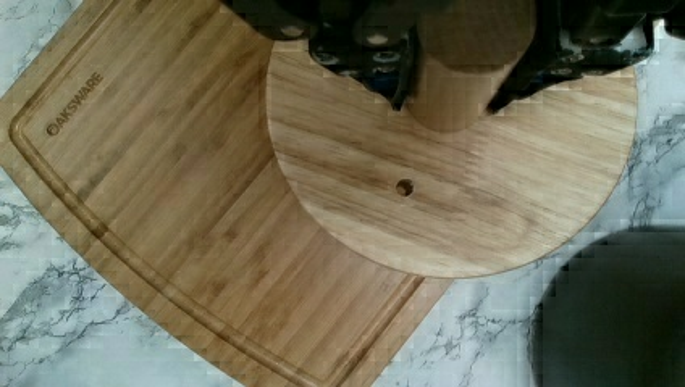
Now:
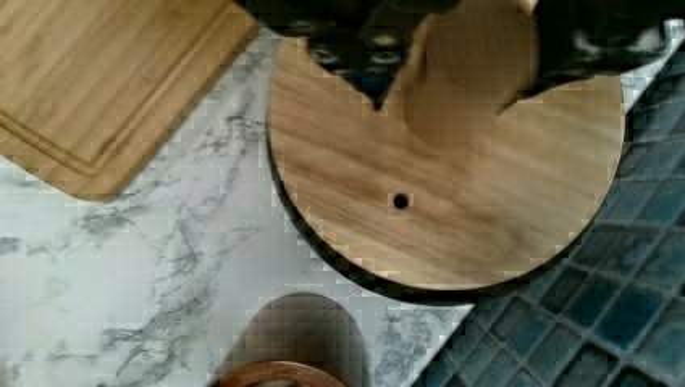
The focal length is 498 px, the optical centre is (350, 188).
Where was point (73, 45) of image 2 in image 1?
[302, 250]
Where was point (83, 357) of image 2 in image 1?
out of view
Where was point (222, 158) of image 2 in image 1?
[453, 363]
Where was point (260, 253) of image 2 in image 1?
out of view
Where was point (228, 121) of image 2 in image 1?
[459, 321]
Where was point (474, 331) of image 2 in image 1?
out of view
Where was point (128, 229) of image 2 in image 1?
out of view
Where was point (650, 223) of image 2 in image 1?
out of view
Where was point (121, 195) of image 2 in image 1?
out of view
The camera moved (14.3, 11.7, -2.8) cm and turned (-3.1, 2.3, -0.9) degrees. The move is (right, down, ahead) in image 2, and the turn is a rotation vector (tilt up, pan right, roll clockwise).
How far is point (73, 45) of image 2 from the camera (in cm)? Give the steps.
In image 1: (302, 250)
Lens distortion: small
Without the rotation = (302, 250) rotated by (3.1, -2.3, 0.9) degrees = (281, 222)
Disparity in x = 281 - 73 = 208 px
Pixels from centre = 281 - 350 = -69 px
Depth = (focal length * move right - pixels from centre * move ahead) / disparity = (498 * 14.3 - (-69) * (-2.8)) / 208 = (7121.4 - 193.2) / 208 = 6928.2 / 208 = 33.3 cm
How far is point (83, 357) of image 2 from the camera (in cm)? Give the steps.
In image 1: out of view, so can't triangulate
Estimated depth ~ 35.1 cm
